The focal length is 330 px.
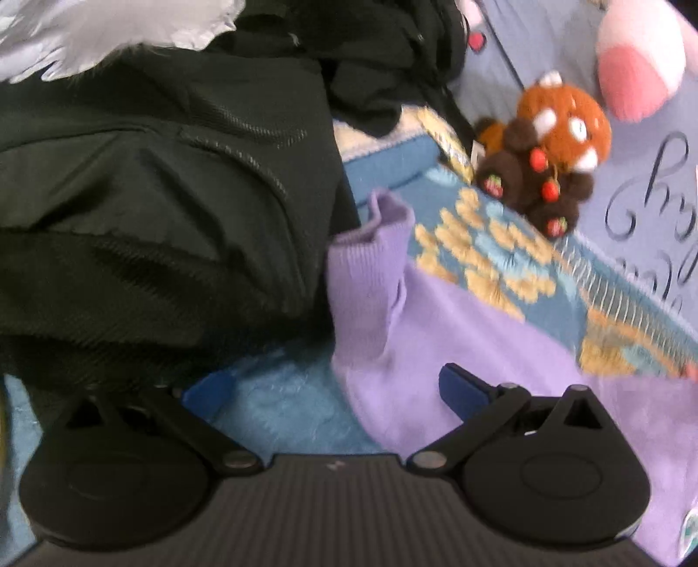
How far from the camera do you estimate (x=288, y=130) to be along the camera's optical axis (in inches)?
6.53

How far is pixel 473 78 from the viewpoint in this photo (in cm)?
49.1

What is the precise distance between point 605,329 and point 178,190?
479mm

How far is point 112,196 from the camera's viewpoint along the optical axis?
0.382ft

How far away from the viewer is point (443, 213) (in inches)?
12.49

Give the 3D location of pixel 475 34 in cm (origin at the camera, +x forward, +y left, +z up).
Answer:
(45.6, -27.8, 49.8)

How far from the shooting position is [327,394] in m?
0.16

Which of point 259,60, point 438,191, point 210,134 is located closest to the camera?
point 210,134

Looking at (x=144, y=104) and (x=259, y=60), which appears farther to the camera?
(x=259, y=60)

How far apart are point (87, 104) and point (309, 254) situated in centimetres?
17.5

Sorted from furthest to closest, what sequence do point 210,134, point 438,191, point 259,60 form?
1. point 438,191
2. point 259,60
3. point 210,134

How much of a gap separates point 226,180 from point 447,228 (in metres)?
0.23

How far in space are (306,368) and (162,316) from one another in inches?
3.19

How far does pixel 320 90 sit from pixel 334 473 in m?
0.26

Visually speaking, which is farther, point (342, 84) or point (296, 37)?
point (342, 84)

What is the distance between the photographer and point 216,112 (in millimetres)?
164

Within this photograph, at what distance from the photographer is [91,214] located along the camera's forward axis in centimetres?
11.2

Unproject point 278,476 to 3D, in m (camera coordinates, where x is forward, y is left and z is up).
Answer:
(0.054, 0.011, -0.037)

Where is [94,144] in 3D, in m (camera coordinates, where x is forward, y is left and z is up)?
(0.120, 0.122, 0.071)

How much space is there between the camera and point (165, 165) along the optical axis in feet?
0.40

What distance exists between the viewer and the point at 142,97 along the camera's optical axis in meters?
0.15

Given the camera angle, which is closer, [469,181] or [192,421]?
[192,421]

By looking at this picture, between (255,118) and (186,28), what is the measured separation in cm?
14.0
